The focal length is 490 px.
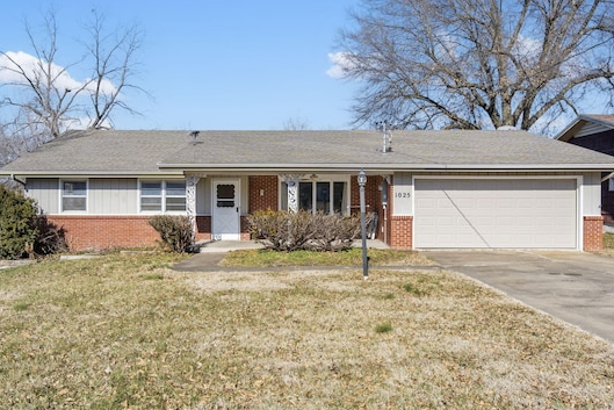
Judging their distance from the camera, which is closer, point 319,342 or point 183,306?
point 319,342

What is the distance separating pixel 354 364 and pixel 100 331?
321 centimetres

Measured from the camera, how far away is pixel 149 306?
23.7 feet

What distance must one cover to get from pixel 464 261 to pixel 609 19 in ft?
64.0

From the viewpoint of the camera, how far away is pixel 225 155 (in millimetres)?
14255

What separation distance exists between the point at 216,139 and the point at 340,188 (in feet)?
15.2

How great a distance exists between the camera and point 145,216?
14984mm

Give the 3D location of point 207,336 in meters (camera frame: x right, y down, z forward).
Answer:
(-1.18, 1.55, 5.70)

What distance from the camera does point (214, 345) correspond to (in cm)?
536

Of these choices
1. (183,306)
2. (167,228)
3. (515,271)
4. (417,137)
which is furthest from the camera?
(417,137)

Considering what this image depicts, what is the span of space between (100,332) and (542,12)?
26.7 meters

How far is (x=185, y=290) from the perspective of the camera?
27.1 ft

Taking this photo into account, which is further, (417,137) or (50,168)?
(417,137)

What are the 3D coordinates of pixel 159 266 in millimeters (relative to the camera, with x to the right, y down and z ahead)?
(-3365, 1405, 11046)

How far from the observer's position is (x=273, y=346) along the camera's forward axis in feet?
17.4

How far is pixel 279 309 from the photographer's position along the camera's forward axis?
6928 millimetres

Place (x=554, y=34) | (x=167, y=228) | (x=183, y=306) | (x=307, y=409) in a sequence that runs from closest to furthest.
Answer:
(x=307, y=409), (x=183, y=306), (x=167, y=228), (x=554, y=34)

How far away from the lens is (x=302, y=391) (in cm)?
414

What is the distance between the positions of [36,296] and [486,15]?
2455cm

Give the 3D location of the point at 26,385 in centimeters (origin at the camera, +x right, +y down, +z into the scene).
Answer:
(-250, 160, 429)

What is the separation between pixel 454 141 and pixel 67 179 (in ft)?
40.8

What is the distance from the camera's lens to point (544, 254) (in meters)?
12.7
